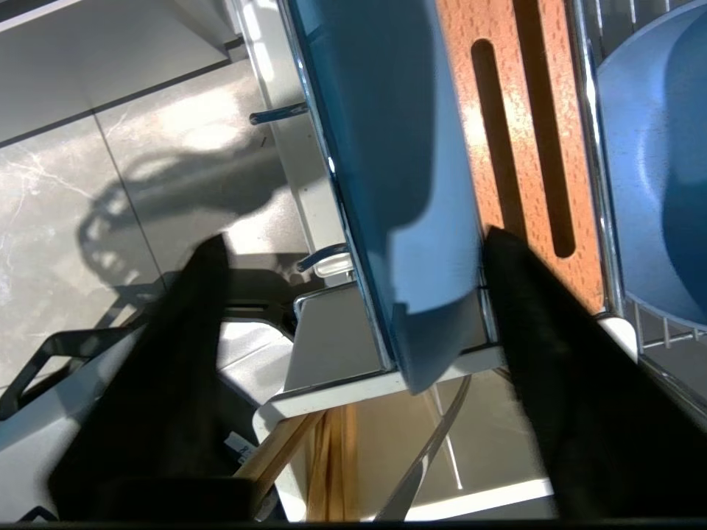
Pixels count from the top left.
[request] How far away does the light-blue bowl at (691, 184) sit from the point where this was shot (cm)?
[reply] ~21.6 centimeters
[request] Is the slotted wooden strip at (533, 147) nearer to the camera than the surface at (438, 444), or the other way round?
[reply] the slotted wooden strip at (533, 147)
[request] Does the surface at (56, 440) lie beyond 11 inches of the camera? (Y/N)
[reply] Y
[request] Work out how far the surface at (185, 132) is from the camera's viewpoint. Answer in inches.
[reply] ~29.5 inches
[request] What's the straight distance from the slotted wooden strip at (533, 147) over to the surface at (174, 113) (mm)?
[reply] ~687 millimeters
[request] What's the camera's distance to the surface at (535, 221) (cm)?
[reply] ~19.1 centimeters
